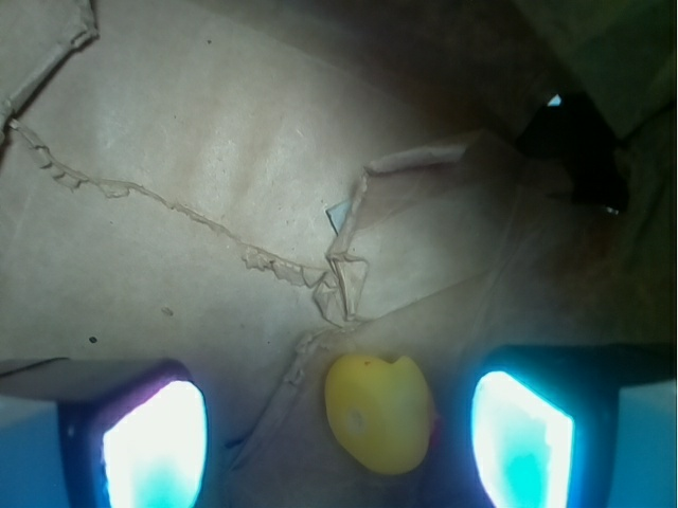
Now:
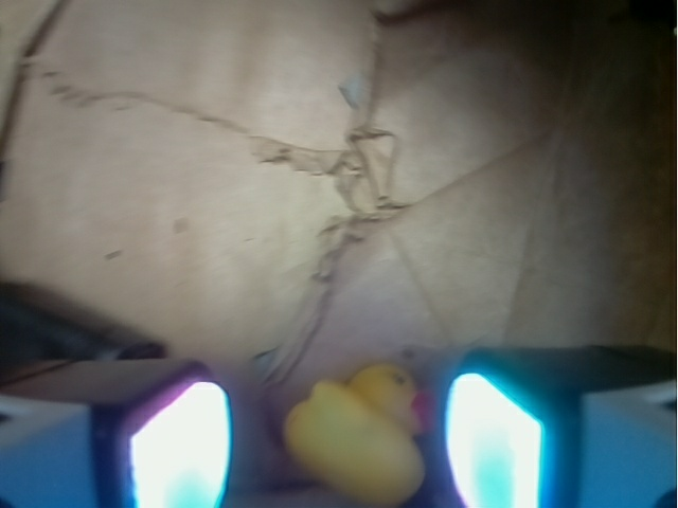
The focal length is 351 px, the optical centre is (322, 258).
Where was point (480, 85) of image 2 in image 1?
[439, 228]
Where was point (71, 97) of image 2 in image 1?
[60, 174]
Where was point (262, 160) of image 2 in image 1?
[248, 266]
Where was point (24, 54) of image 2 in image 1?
[12, 116]
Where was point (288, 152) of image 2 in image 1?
[274, 263]
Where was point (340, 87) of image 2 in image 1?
[327, 211]
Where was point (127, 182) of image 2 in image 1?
[113, 269]
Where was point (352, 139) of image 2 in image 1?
[332, 260]
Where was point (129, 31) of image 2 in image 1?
[131, 120]
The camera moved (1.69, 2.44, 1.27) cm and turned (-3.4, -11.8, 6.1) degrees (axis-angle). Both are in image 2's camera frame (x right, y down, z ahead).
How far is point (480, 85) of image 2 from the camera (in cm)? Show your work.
Match in image 1: (439, 228)
Lens distortion: too large to triangulate
Depth ≈ 8.9 cm
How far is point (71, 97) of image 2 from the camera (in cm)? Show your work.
Match in image 1: (60, 174)
Lens distortion: too large to triangulate
Depth ≈ 9.8 cm
